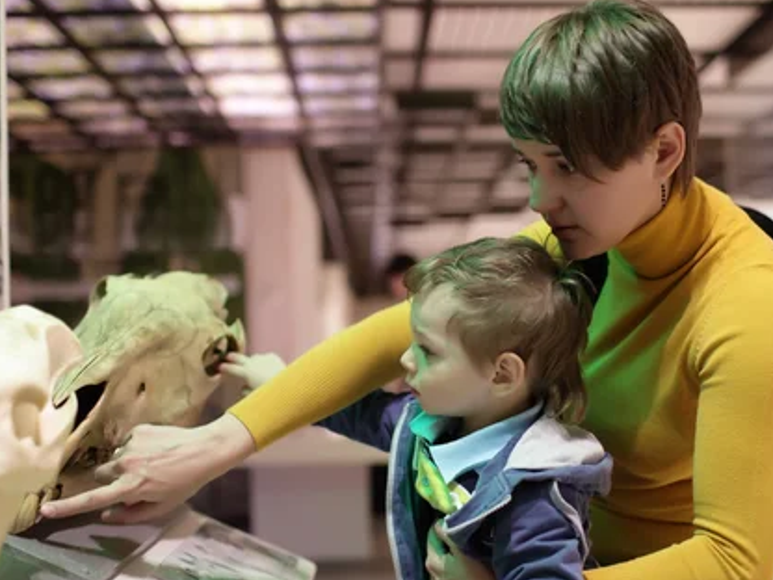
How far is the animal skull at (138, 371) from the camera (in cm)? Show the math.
Edge pixels: (105, 277), (105, 461)
Actual span ~ 27.9 cm
Span in pixels = 461 - 277 = 184 px
Focal length ~ 950 px
Depth = focal length * actual span / span in pixels = 950 * 27.9 / 184 = 144.0 cm
